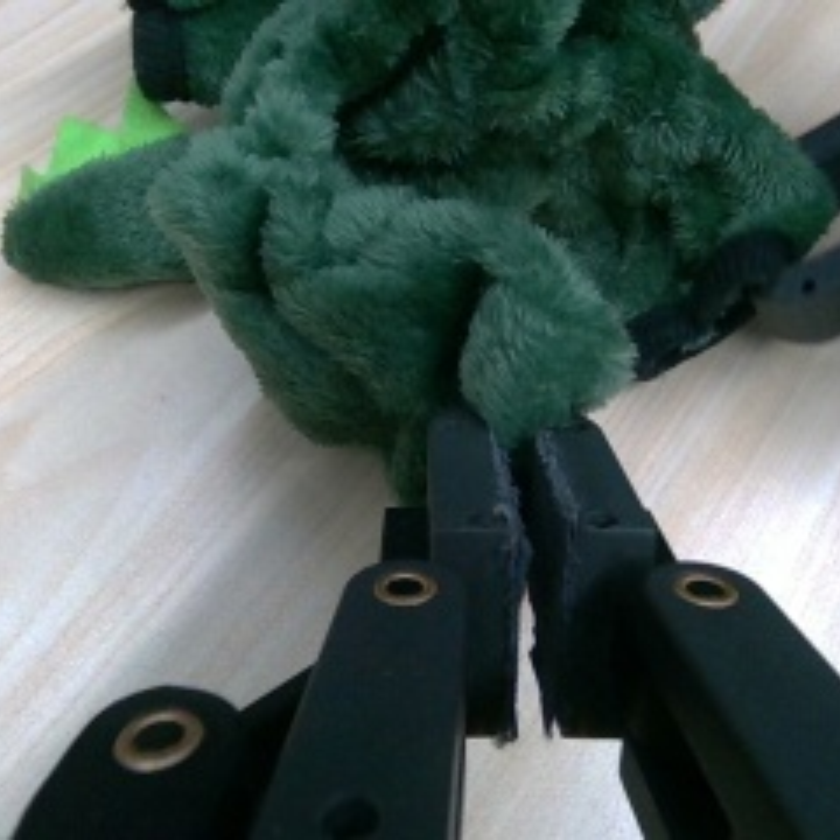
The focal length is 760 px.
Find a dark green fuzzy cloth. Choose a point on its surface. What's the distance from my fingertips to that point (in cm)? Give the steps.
Where the fingertips would meet: at (505, 470), depth ≈ 11.4 cm
Dark green fuzzy cloth: at (484, 166), depth ≈ 14.7 cm
Forward = object depth − fingertip depth = 14.7 − 11.4 = 3.3 cm
Right of the fingertips ≈ -0.1 cm
Down from the fingertips ≈ -5.7 cm
Distance = √(forward² + right² + down²) = √(3.3² + (-0.1)² + (-5.7)²) = 6.6 cm
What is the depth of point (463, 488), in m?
0.085
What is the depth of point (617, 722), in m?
0.081
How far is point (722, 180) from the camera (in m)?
0.154
